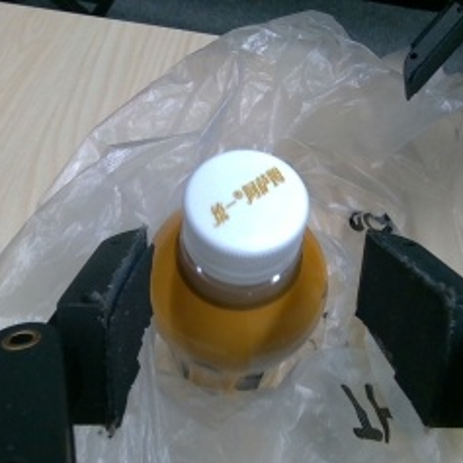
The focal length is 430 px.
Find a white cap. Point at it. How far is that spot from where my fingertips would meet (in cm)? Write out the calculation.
Where the fingertips would meet: pixel (254, 262), depth ≈ 11.4 cm
White cap: pixel (249, 208), depth ≈ 9.2 cm
Ahead = object depth - fingertip depth = 9.2 - 11.4 = -2.2 cm
Right of the fingertips ≈ -0.3 cm
Down from the fingertips ≈ -1.3 cm
Distance = √(ahead² + right² + down²) = √((-2.2)² + (-0.3)² + (-1.3)²) = 2.6 cm
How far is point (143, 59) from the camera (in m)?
0.358
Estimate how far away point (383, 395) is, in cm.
19.6
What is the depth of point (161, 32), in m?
0.375
